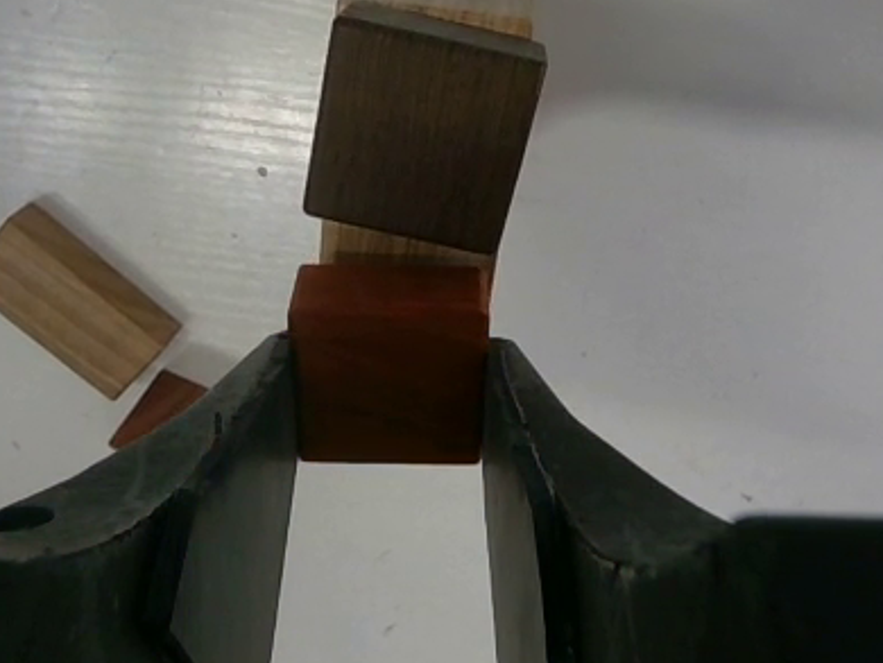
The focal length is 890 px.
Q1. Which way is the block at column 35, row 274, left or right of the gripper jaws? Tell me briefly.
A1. Going by the photo, left.

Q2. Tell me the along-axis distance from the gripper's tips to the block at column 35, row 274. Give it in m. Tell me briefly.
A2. 0.082 metres along the approach axis.

